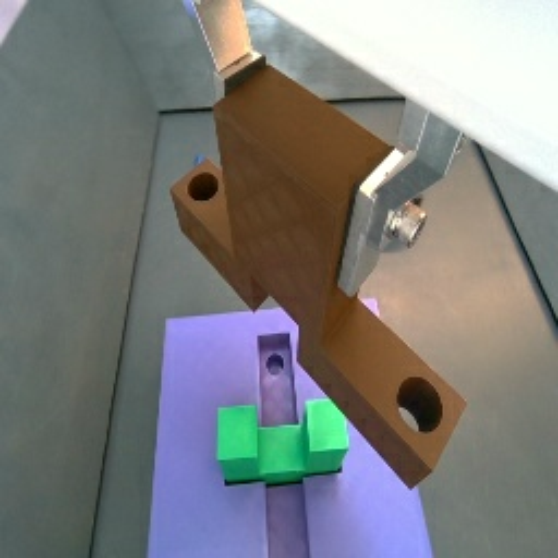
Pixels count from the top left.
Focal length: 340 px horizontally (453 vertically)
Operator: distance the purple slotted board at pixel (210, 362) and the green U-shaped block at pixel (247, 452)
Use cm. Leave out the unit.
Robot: 10.6
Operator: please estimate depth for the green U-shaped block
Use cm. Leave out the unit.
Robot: 25.6
